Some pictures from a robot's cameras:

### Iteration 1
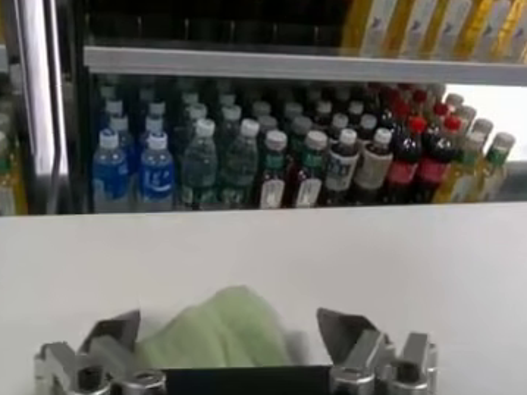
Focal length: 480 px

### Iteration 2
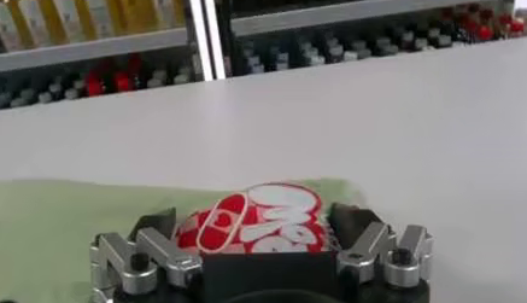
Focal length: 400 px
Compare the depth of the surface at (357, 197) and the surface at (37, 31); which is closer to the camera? The surface at (357, 197).
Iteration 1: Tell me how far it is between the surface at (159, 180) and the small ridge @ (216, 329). Approximately 25.9 in.
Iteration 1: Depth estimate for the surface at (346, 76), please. Approximately 33.8 in.
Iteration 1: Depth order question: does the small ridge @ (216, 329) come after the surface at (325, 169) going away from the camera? No.
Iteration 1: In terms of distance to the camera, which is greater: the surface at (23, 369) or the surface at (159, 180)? The surface at (159, 180).
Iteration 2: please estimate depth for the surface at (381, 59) Approximately 16.5 in.
